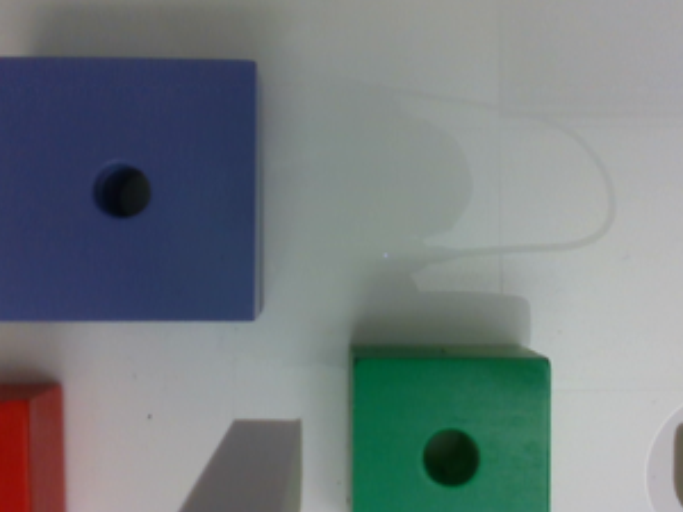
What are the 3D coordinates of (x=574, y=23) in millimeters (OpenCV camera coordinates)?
(79, -79, 240)

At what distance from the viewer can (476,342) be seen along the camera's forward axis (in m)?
0.24

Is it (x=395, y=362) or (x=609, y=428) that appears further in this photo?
(x=609, y=428)

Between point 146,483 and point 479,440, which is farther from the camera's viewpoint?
point 146,483

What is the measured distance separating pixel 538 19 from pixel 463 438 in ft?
0.47

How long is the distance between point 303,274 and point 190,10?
0.319ft

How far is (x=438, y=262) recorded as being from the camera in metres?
0.24

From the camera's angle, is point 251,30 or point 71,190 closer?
point 71,190

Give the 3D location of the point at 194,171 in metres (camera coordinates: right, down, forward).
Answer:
(-0.044, -0.025, 0.209)

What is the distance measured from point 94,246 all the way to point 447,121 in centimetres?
12.2

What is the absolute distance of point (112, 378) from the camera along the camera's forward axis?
0.781 feet

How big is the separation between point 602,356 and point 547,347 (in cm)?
1.9

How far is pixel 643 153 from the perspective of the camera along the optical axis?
242 mm

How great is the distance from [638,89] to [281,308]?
5.64 inches

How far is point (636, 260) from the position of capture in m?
0.24

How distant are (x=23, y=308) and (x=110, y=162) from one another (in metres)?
0.05

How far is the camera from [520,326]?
0.792 ft

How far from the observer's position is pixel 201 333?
239mm

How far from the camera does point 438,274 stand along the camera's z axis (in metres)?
0.24

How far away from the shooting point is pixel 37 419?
0.22m

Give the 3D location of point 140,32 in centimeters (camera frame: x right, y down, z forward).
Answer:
(-6.8, -7.5, 23.6)
